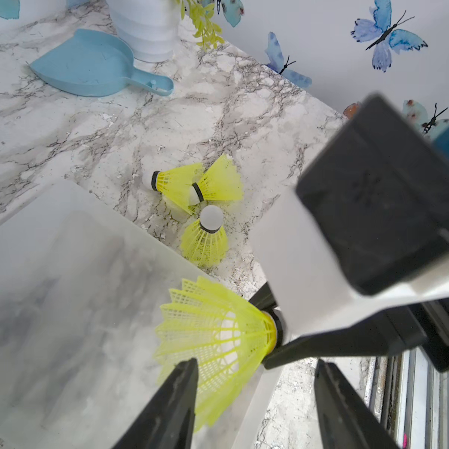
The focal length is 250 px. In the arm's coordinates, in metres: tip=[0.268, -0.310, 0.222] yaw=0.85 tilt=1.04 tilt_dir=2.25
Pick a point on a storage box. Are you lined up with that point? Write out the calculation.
Storage box: pixel (9, 291)
Spot straight below the gripper: (201, 385)
Error right in the image ≈ -0.198 m
Error up in the image ≈ 0.076 m
Image right, in the arm's axes = (cos(yaw), sin(yaw)) = (cos(0.85), sin(0.85)) = (0.660, 0.751)
Image up, in the arm's axes = (-sin(yaw), cos(yaw)) = (-0.751, 0.660)
Move = error right × image right + error up × image up = -0.198 × (0.660, 0.751) + 0.076 × (-0.751, 0.660) = (-0.188, -0.099) m
New position = tip + move = (0.268, -0.310) + (-0.188, -0.099) = (0.080, -0.409) m
Distance to move = √((-0.188)² + (-0.099)²) = 0.212 m
Lined up (within 0.02 m)? 0.212 ≥ 0.02, so no
